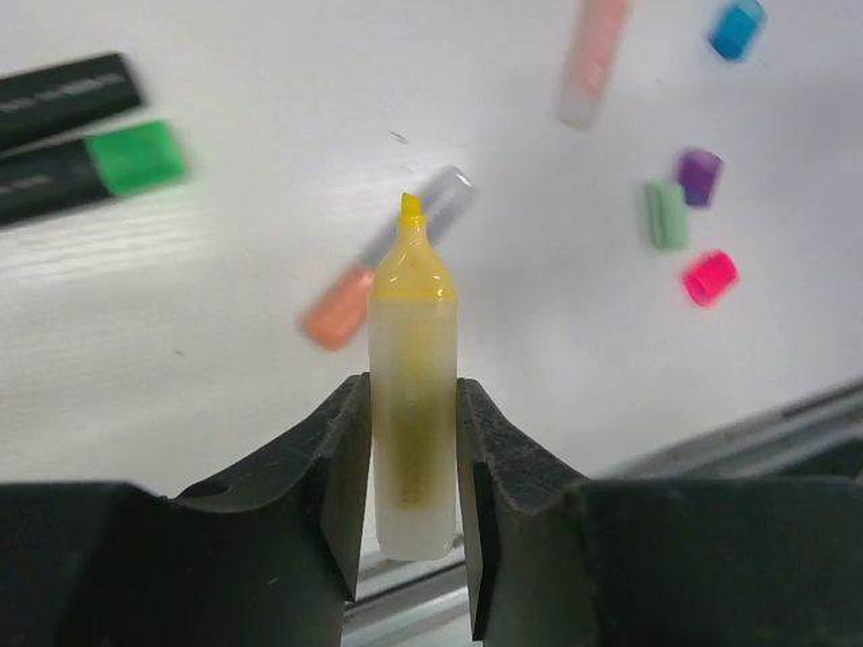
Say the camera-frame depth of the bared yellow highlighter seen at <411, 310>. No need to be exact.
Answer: about 13cm
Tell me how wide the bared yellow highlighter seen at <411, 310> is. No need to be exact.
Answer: about 2cm
